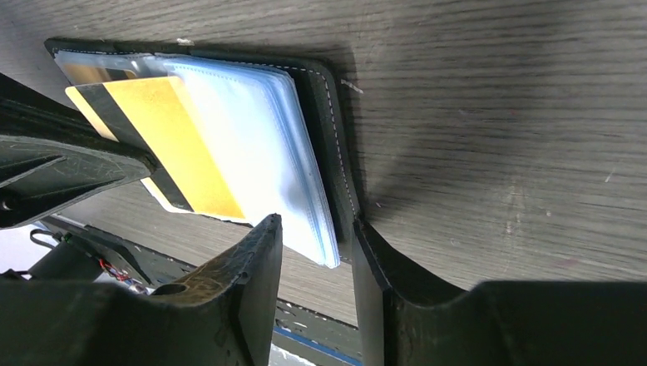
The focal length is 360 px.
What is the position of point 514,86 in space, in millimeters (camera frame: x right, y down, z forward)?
(46, -23, 86)

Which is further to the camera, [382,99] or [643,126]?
[382,99]

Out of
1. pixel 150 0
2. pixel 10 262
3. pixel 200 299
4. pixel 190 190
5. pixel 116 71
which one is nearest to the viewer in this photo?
pixel 200 299

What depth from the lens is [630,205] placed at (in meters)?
0.092

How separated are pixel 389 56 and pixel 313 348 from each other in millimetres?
275

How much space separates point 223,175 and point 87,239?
356 millimetres

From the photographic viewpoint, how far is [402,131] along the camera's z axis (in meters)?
0.110

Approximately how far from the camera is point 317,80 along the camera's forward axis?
10.7cm

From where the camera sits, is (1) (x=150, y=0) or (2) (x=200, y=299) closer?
(2) (x=200, y=299)

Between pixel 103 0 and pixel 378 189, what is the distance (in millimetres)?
125

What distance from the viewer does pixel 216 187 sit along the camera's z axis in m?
0.173

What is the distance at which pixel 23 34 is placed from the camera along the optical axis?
17.9cm

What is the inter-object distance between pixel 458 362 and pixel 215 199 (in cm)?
15.6

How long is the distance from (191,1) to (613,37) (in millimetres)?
112

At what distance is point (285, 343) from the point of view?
0.337m

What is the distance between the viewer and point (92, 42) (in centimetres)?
15.5

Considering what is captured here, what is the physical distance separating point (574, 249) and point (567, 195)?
0.023 m

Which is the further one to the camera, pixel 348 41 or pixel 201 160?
pixel 201 160

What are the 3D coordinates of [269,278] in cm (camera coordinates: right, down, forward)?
(-1.6, 2.9, 10.8)

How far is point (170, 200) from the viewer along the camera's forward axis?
20.1 cm

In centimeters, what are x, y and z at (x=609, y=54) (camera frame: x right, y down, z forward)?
(5.8, -2.6, 7.3)

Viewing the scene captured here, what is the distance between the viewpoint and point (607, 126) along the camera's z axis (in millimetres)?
82

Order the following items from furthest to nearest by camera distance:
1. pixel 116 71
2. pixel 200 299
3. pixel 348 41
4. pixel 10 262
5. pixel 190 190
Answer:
pixel 10 262, pixel 190 190, pixel 116 71, pixel 348 41, pixel 200 299
